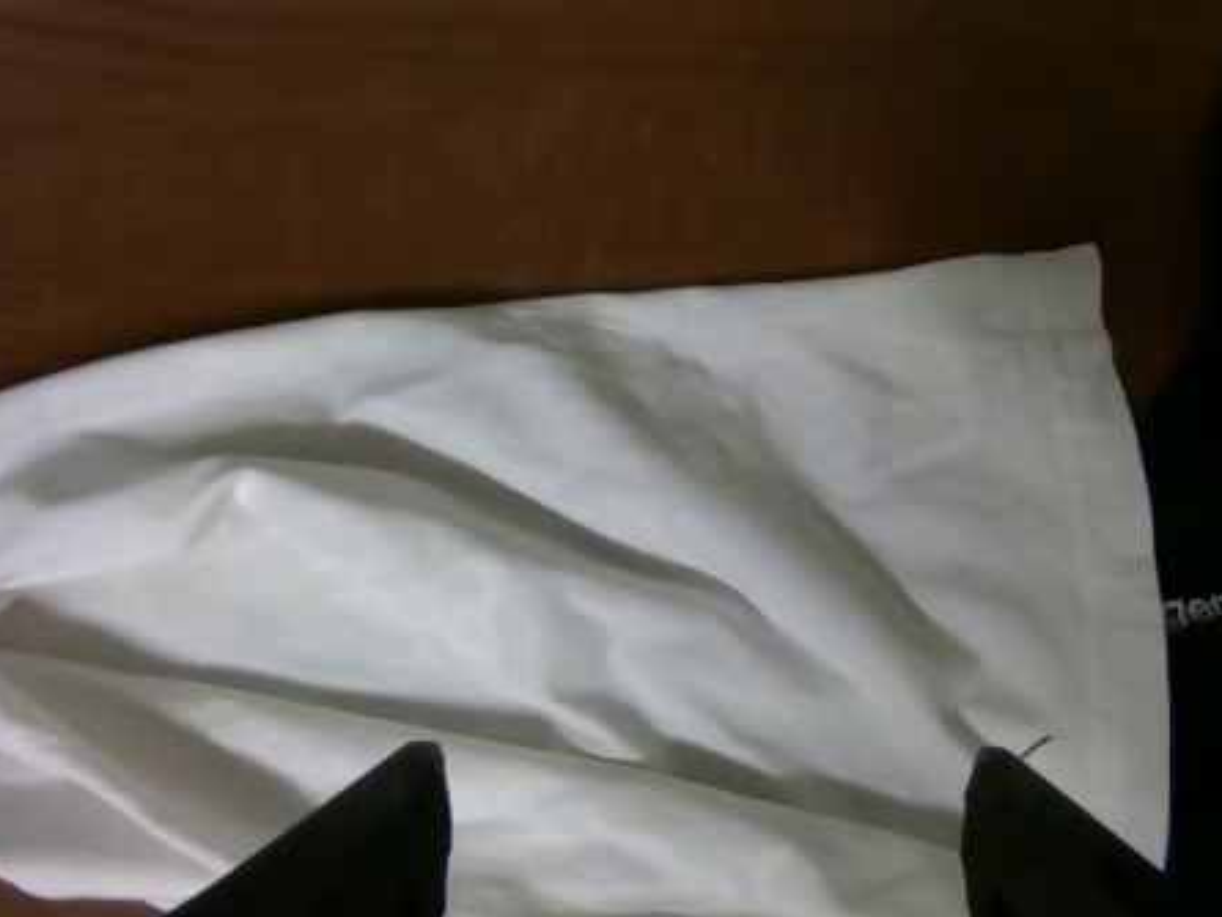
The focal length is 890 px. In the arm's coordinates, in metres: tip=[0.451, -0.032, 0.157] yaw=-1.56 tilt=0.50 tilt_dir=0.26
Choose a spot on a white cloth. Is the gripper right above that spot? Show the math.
White cloth: at (696, 544)
Where the gripper would land: (788, 643)
Gap right in the image ≈ -0.028 m
Gap up in the image ≈ 0.028 m
Image right, in the arm's axes = (cos(yaw), sin(yaw)) = (cos(-1.56), sin(-1.56)) = (0.011, -1.000)
Image up, in the arm's axes = (-sin(yaw), cos(yaw)) = (1.000, 0.011)
Move = gap right * image right + gap up * image up = -0.028 * (0.011, -1.000) + 0.028 * (1.000, 0.011) = (0.028, 0.028) m
Target = tip + move = (0.451, -0.032) + (0.028, 0.028) = (0.479, -0.004) m
Length of the move = sqrt(0.028^2 + 0.028^2) = 0.040 m
Lined up (within 0.02 m)? 0.040 >= 0.02, so no
